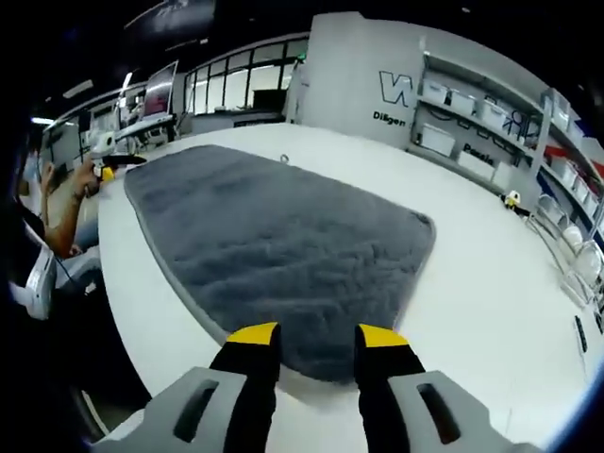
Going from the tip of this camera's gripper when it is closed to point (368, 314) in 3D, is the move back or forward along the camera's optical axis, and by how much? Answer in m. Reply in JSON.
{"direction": "forward", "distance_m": 0.029}

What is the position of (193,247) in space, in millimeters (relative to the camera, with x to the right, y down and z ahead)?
(-130, 14, 189)

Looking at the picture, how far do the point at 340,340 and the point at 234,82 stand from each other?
5.683 m

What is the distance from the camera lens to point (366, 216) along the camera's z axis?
0.286 metres

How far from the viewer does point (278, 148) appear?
57.8 centimetres

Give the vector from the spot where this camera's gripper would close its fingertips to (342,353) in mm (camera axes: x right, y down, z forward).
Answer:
(10, 33, 2)

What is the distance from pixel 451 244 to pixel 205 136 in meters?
0.988

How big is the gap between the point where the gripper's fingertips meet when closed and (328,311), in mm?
28

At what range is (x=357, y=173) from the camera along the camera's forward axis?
18.41 inches

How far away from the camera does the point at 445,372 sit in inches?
4.42

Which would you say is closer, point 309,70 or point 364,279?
point 364,279

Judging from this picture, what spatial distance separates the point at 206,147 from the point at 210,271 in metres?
0.556

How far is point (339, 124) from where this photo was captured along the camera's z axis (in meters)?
2.561

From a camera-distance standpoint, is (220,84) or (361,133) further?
(220,84)

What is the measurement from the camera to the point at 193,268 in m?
0.168

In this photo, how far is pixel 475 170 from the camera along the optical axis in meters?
1.580

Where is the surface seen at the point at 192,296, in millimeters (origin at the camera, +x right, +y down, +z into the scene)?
(-105, 53, 144)

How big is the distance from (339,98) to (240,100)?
9.965 feet

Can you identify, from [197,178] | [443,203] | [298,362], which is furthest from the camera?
[443,203]

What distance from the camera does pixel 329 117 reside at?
100.30 inches

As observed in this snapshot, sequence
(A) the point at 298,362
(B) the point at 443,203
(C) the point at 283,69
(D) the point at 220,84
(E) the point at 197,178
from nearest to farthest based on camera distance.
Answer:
(A) the point at 298,362 < (E) the point at 197,178 < (B) the point at 443,203 < (C) the point at 283,69 < (D) the point at 220,84

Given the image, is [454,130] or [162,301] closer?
[162,301]

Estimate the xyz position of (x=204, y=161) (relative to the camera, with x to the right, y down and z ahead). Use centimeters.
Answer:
(-27.1, -18.1, 41.9)

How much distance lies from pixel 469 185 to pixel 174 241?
3.430 ft

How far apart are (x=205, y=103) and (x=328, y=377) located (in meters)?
6.792

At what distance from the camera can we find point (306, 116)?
263.3cm

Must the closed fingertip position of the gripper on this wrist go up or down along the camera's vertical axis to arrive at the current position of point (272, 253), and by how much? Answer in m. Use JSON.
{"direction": "up", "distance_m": 0.037}
